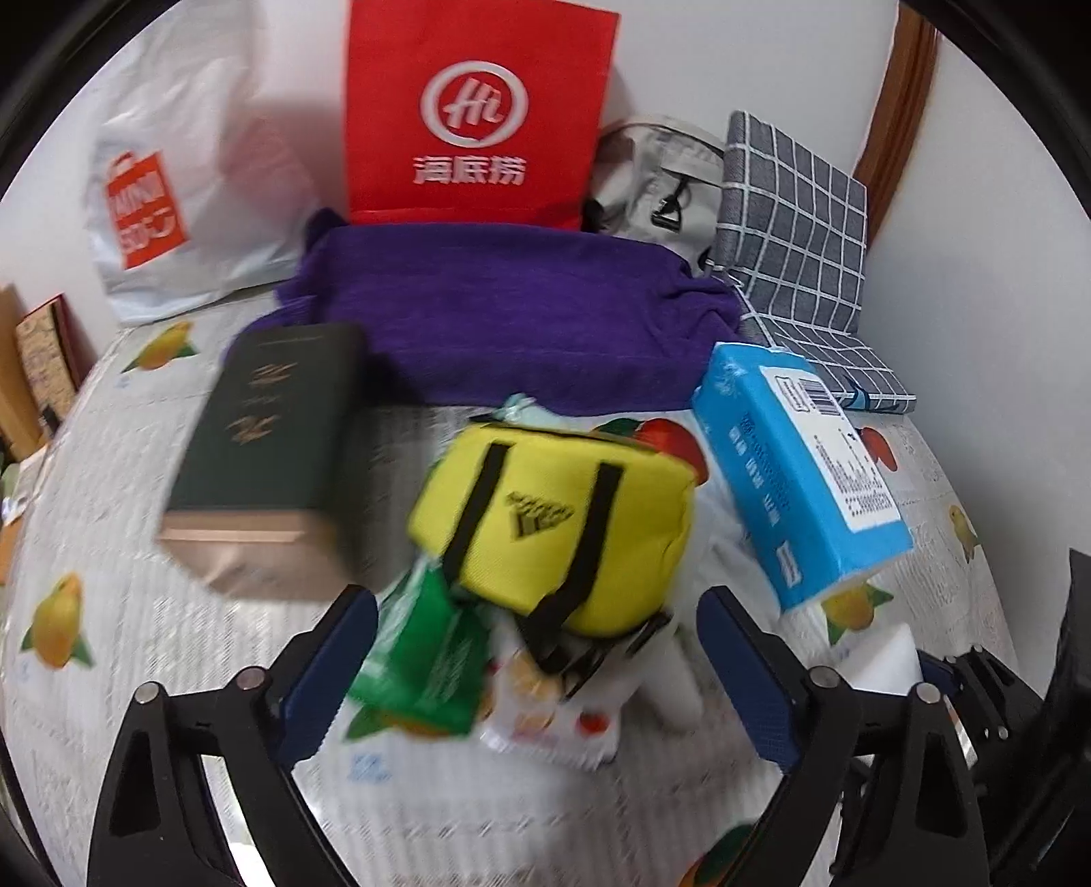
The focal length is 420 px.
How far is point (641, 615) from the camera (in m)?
0.126
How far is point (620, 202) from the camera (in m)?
0.362
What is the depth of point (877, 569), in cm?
17.1
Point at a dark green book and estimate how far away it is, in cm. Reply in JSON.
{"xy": [263, 506], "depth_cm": 12.2}
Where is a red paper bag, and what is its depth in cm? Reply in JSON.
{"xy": [498, 130], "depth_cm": 27.1}
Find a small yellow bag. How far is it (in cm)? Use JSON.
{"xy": [562, 528], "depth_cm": 14.9}
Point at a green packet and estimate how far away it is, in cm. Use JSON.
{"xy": [422, 673], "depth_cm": 14.9}
